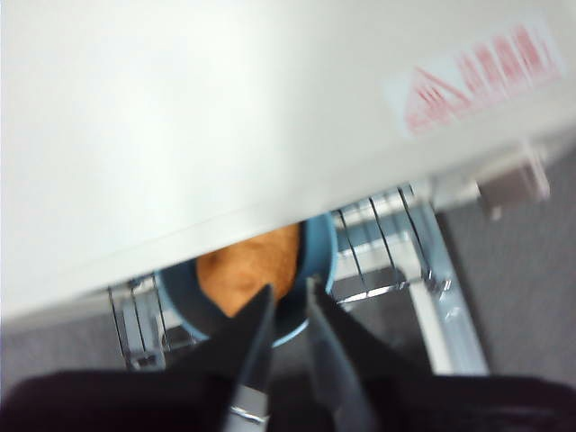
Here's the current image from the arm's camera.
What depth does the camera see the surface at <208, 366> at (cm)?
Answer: 8.0cm
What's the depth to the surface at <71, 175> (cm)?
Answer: 19.8cm
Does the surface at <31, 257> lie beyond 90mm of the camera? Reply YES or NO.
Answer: YES
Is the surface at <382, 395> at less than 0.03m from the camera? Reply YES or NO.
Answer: NO
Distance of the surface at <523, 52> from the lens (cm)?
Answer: 13.6cm
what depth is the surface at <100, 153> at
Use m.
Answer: 0.193m
